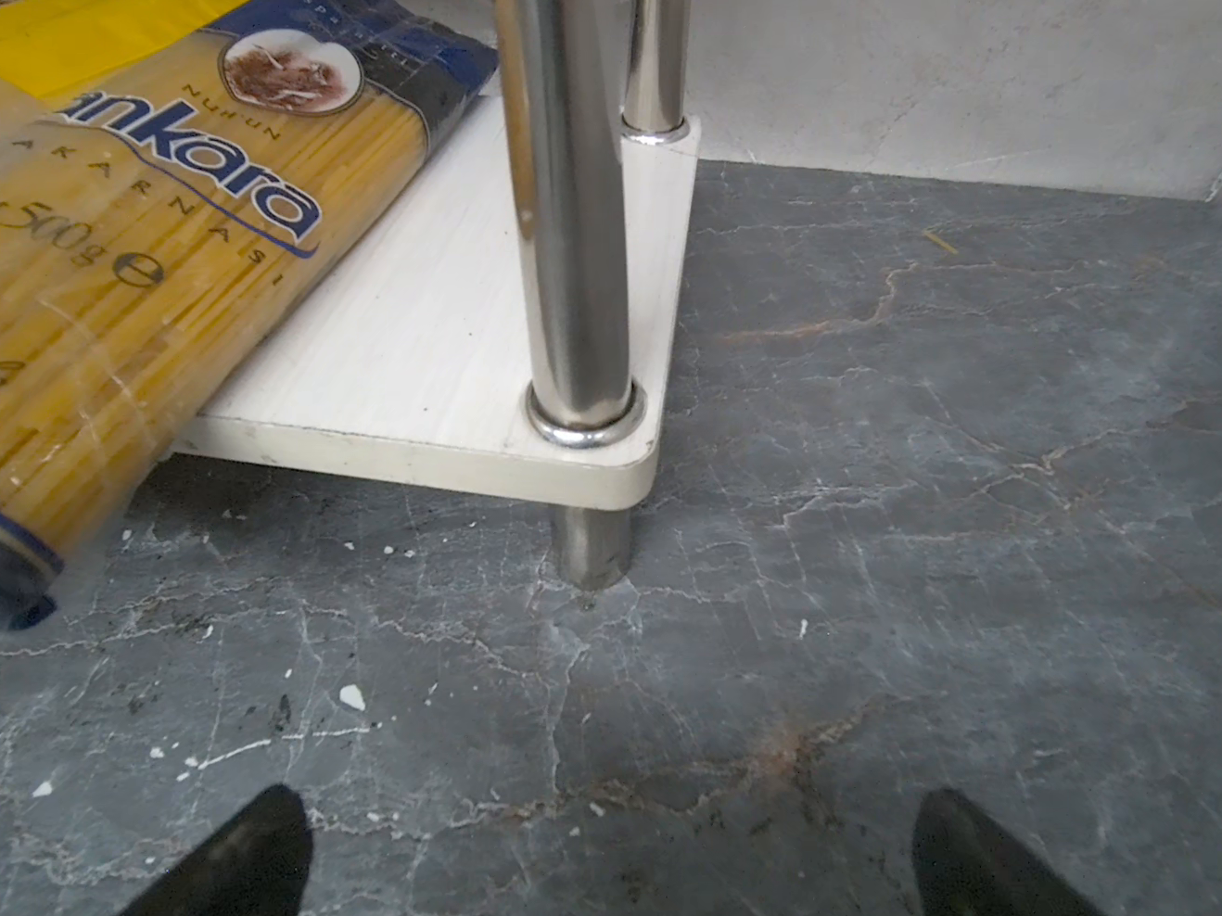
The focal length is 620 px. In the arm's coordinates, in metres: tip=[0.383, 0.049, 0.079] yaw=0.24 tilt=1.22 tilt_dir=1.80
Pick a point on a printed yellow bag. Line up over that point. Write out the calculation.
Printed yellow bag: at (14, 351)
Where the gripper would land: (603, 910)
Offset right in the picture ≈ -0.121 m
Offset up in the picture ≈ 0.076 m
Picture right, in the arm's axes = (cos(yaw), sin(yaw)) = (cos(0.24), sin(0.24)) = (0.971, 0.238)
Picture up, in the arm's axes = (-sin(yaw), cos(yaw)) = (-0.238, 0.971)
Move = offset right × picture right + offset up × picture up = -0.121 × (0.971, 0.238) + 0.076 × (-0.238, 0.971) = (-0.136, 0.045) m
New position = tip + move = (0.383, 0.049) + (-0.136, 0.045) = (0.247, 0.094) m
Length of the move = √((-0.136)² + 0.045²) = 0.143 m
Lined up to begin with (within 0.02 m)? 0.143 ≥ 0.02, so no
